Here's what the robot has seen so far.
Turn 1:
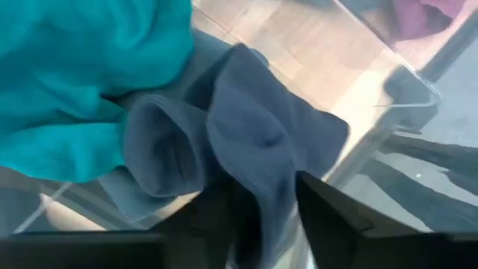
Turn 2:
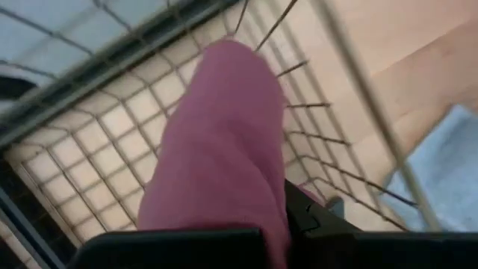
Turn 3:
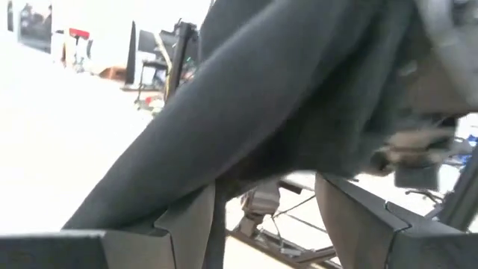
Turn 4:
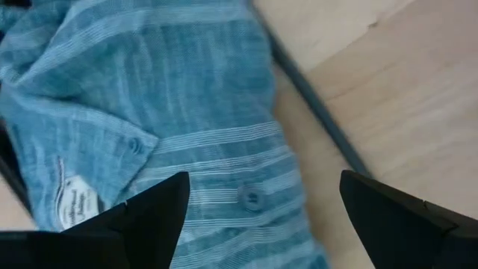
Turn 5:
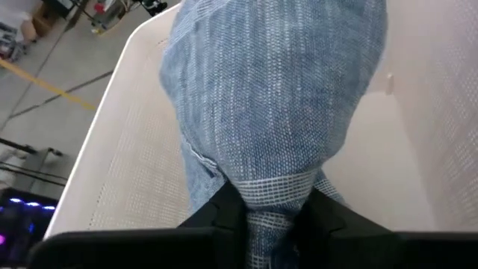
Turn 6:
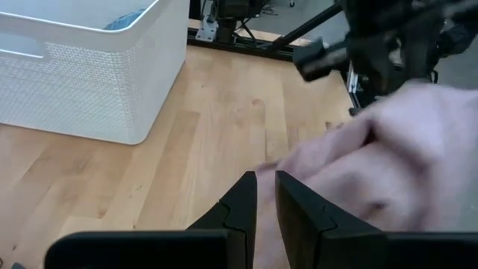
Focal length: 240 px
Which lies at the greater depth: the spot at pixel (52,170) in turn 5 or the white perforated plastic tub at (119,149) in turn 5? The spot at pixel (52,170) in turn 5, it's more distant.
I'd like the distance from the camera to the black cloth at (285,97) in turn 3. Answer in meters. Looks like 0.075 metres.
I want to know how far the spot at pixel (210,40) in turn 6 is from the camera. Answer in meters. The spot at pixel (210,40) in turn 6 sits about 0.705 metres away.
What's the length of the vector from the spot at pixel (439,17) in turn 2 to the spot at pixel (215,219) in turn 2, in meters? The distance is about 0.256 metres.
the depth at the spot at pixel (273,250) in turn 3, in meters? 0.586 metres or so.
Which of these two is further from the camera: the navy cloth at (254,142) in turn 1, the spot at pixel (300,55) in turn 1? My answer is the spot at pixel (300,55) in turn 1.
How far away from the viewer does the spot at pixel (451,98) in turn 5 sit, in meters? The camera is 0.183 metres from the spot at pixel (451,98) in turn 5.
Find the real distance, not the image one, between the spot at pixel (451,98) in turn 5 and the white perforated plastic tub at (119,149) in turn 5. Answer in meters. The distance is about 0.289 metres.
